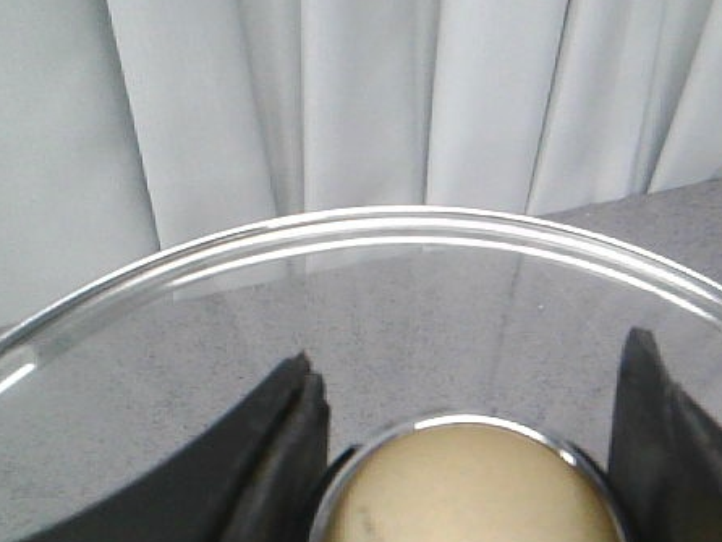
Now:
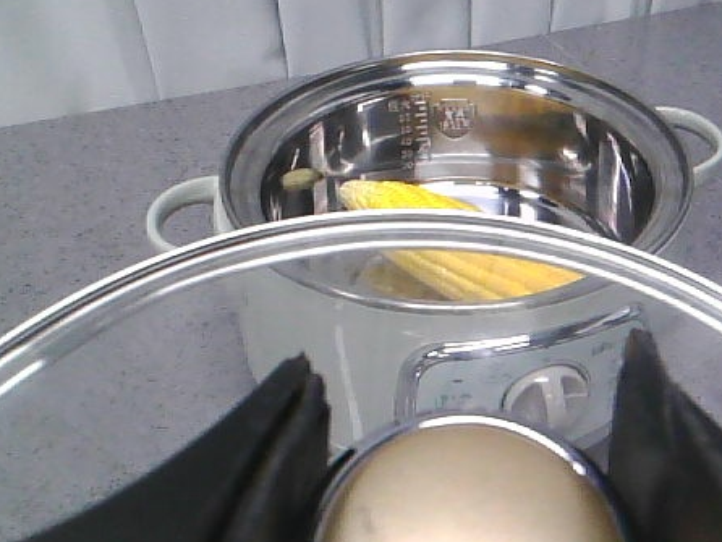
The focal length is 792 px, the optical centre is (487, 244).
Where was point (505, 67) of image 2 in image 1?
hidden
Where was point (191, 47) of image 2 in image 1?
[20, 256]
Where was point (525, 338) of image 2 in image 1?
out of view
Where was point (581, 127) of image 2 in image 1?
out of view
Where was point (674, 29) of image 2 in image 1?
[679, 220]
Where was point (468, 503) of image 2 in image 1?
moved
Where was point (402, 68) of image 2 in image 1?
hidden
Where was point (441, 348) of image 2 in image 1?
out of view
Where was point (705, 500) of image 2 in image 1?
on the gripper
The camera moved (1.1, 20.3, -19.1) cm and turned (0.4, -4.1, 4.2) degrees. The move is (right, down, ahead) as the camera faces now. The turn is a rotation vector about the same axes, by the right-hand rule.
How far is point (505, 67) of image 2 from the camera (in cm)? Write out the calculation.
Same point in image 1: hidden, so can't triangulate
Estimated depth ≈ 48.7 cm
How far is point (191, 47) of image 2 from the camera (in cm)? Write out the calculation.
Same point in image 1: (20, 256)
Lens distortion: small
Without the rotation = (20, 256) rotated by (-0.4, 4.1, -4.2) degrees = (95, 292)
Parallax in y = 292 - 47 = 245 px
Pixels from centre = 292 - 244 = 48 px
Depth = (focal length · move down - pixels from centre · move ahead) / parallax = (792 · 20.3 - 48 · (-19.1)) / 245 = (16077.6 - (-916.8)) / 245 = 16994.4 / 245 = 69.4 cm
